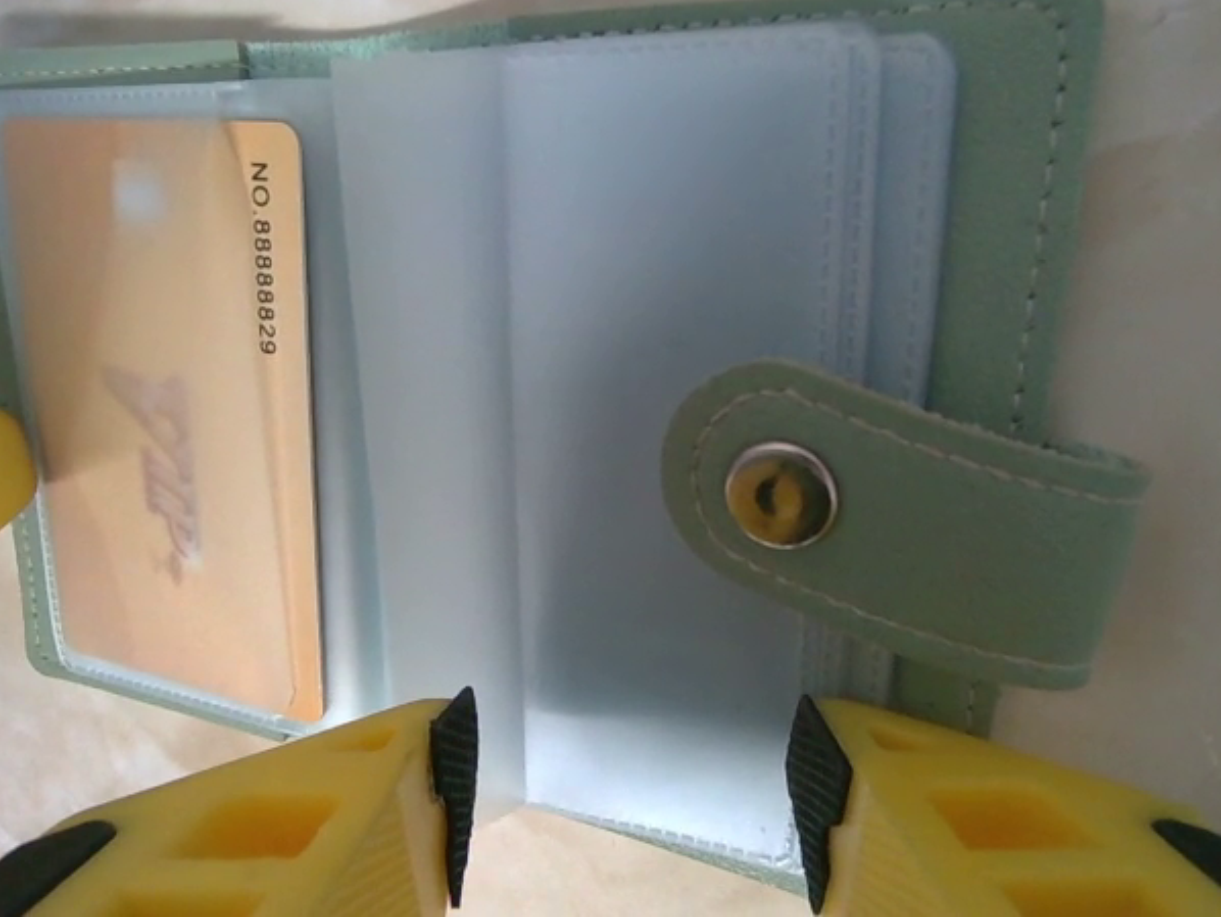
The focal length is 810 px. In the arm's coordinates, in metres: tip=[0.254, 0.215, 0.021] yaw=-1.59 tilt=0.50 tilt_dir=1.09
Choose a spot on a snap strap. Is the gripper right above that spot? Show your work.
Snap strap: pixel (895, 511)
Spot straight below the gripper: (658, 709)
Offset right in the image: about 0.026 m
Offset up in the image: about 0.031 m
Image right, in the arm's axes = (cos(yaw), sin(yaw)) = (cos(-1.59), sin(-1.59)) = (-0.019, -1.000)
Image up, in the arm's axes = (-sin(yaw), cos(yaw)) = (1.000, -0.019)
Move = offset right * image right + offset up * image up = 0.026 * (-0.019, -1.000) + 0.031 * (1.000, -0.019) = (0.031, -0.027) m
Target = tip + move = (0.254, 0.215) + (0.031, -0.027) = (0.285, 0.188) m
Length of the move = sqrt(0.031^2 + (-0.027)^2) = 0.041 m
Lined up (within 0.02 m)? 0.041 >= 0.02, so no
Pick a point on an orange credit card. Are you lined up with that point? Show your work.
Orange credit card: pixel (162, 450)
Spot straight below the gripper: (658, 709)
Offset right in the image: about -0.082 m
Offset up in the image: about 0.025 m
Image right, in the arm's axes = (cos(yaw), sin(yaw)) = (cos(-1.59), sin(-1.59)) = (-0.019, -1.000)
Image up, in the arm's axes = (-sin(yaw), cos(yaw)) = (1.000, -0.019)
Move = offset right * image right + offset up * image up = -0.082 * (-0.019, -1.000) + 0.025 * (1.000, -0.019) = (0.027, 0.082) m
Target = tip + move = (0.254, 0.215) + (0.027, 0.082) = (0.281, 0.297) m
Length of the move = sqrt(0.027^2 + 0.082^2) = 0.086 m
Lined up (within 0.02 m)? 0.086 >= 0.02, so no
